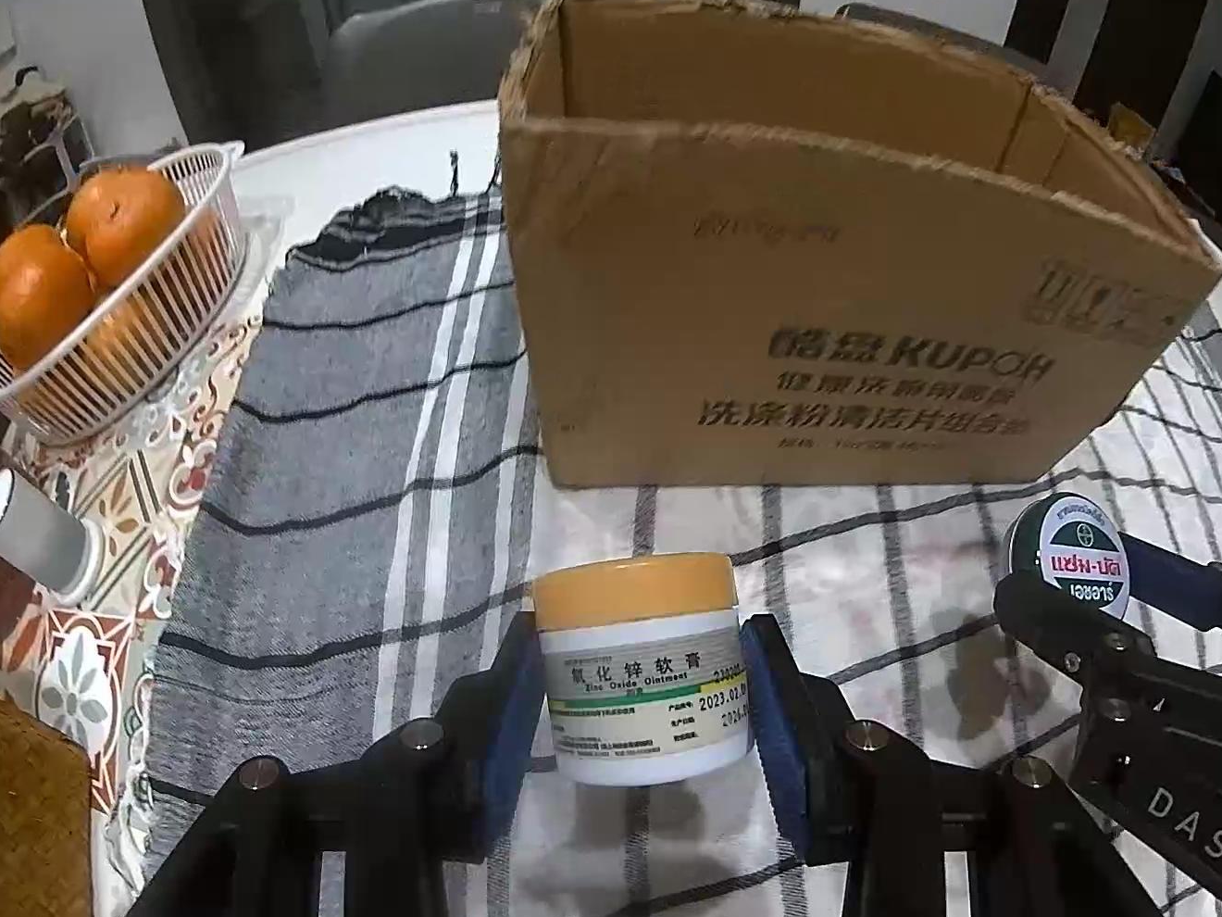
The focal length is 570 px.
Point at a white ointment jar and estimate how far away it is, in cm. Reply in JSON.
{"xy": [645, 681], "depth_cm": 9.2}
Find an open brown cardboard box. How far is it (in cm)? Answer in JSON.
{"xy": [835, 299], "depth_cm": 13.2}
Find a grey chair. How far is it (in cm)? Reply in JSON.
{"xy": [429, 50], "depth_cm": 40.1}
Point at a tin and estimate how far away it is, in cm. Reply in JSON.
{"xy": [1072, 559], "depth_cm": 13.1}
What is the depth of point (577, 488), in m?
0.220
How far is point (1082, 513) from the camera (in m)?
0.136
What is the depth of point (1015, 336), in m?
0.140
